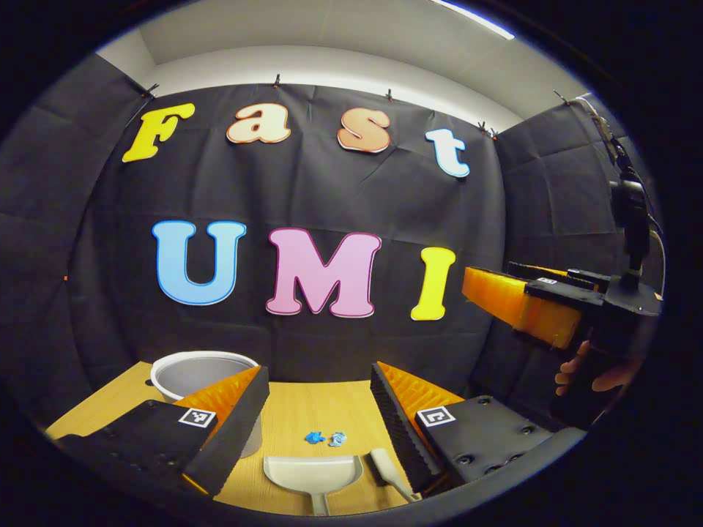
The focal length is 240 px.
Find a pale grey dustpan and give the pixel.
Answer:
(312, 472)

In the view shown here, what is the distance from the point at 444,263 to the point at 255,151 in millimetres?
763

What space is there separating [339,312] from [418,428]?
2.140 ft

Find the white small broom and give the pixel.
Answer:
[387, 472]

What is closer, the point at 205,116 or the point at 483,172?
the point at 205,116

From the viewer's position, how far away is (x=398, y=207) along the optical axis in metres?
0.744

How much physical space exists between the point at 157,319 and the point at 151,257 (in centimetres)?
24.2

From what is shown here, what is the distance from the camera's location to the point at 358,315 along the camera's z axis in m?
0.720

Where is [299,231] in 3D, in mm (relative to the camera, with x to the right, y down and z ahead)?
(-149, -106, 664)

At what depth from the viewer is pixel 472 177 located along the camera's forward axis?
2.666 feet

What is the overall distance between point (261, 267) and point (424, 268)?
52.3cm

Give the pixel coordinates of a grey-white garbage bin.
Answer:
[193,372]

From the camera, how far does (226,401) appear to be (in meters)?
0.077

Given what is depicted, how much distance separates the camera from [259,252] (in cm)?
64.3

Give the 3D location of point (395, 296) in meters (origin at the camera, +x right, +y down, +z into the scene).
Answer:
(0.144, 0.119, 0.747)

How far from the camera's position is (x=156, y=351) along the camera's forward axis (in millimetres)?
566

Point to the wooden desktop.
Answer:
(296, 410)

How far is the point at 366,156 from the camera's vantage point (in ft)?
2.356

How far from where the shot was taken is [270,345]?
0.672 m
